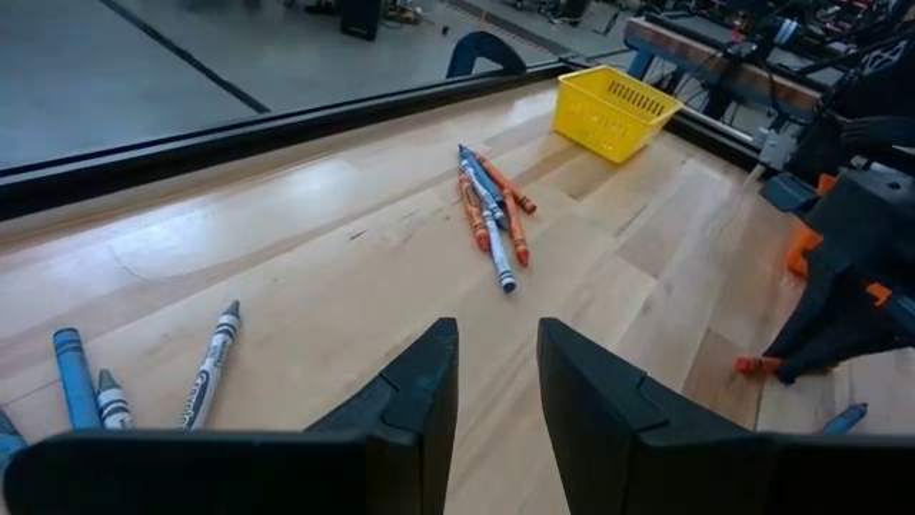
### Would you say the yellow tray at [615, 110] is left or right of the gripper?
right

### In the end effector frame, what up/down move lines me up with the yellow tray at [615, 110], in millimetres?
39 up

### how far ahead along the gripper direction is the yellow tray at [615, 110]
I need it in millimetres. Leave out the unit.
402

